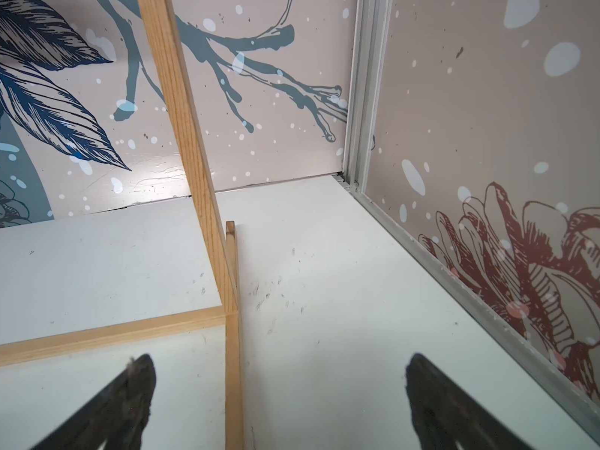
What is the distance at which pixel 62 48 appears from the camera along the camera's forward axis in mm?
341

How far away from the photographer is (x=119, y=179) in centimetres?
43.7

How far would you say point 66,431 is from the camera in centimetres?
6.0

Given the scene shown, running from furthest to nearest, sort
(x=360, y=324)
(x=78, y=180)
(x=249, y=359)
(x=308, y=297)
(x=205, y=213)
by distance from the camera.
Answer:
(x=78, y=180) > (x=308, y=297) > (x=360, y=324) > (x=249, y=359) > (x=205, y=213)

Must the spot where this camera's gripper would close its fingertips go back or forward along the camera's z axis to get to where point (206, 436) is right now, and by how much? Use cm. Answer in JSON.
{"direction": "forward", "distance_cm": 7.7}

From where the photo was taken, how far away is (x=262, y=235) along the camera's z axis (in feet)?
1.163

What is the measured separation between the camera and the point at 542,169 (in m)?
0.254

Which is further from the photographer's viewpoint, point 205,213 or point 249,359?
point 249,359

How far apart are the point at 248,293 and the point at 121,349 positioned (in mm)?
125

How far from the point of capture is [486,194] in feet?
1.010

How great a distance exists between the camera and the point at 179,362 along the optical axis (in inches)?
8.32

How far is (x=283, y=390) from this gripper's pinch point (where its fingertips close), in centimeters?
12.6

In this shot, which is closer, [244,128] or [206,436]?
[206,436]

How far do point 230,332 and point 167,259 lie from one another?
6.12 inches

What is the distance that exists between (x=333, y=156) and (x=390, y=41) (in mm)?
212

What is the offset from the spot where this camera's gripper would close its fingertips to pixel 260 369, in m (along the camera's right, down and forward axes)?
(-0.026, 0.063, 0.115)

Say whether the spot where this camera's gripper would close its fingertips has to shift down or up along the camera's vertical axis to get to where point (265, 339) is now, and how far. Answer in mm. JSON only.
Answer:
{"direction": "down", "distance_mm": 48}

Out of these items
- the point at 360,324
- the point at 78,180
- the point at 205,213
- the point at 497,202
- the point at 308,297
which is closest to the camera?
the point at 205,213

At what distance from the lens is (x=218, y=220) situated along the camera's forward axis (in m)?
0.178

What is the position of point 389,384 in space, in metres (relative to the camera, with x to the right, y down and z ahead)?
(0.069, 0.117, 0.207)

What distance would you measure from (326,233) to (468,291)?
192mm

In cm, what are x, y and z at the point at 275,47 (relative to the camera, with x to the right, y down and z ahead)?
(-4.4, -28.6, 42.9)

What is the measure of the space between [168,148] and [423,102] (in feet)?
1.392

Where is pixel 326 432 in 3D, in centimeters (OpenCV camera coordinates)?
(1.7, 13.5, 17.9)

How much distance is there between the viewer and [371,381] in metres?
0.207

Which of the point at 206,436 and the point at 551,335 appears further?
the point at 551,335

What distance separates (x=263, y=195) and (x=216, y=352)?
0.276 meters
